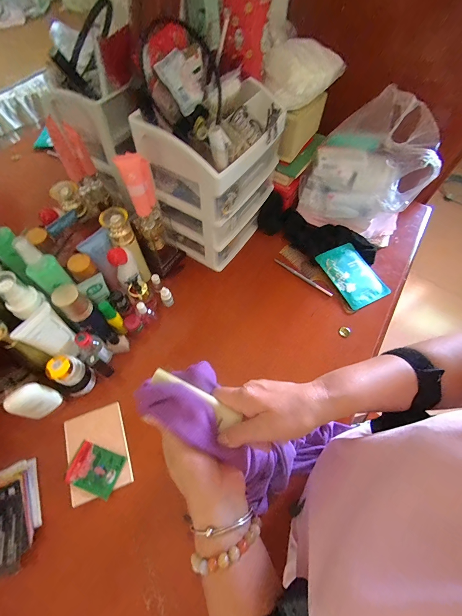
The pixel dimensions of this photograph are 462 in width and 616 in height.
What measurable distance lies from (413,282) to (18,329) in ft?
6.801

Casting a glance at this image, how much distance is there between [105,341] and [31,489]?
231mm

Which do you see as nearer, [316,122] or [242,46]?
[242,46]

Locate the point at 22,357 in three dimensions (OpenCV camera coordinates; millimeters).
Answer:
(-313, 75, 414)

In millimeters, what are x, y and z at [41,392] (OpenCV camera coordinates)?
(-277, 124, 402)

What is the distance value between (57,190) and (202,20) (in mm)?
358

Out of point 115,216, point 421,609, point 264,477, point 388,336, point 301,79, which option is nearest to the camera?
point 421,609

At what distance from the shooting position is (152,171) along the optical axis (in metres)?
0.478

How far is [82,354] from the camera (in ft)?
1.501

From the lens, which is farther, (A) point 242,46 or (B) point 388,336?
(B) point 388,336

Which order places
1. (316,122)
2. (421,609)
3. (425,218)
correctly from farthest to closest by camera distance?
1. (425,218)
2. (316,122)
3. (421,609)

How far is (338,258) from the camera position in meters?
0.607

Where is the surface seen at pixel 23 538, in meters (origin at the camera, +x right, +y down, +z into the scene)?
(-0.277, 0.307, 0.368)

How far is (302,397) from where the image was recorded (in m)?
0.266

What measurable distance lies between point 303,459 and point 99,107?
25.14 inches

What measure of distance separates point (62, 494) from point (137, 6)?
727 mm

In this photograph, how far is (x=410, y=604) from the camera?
14.4cm

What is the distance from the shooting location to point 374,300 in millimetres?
572

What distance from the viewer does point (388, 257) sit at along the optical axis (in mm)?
628

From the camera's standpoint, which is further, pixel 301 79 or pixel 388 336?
pixel 388 336

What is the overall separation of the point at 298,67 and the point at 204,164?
0.281 m

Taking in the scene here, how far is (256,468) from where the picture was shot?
381 mm

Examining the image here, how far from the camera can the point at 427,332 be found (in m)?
1.876
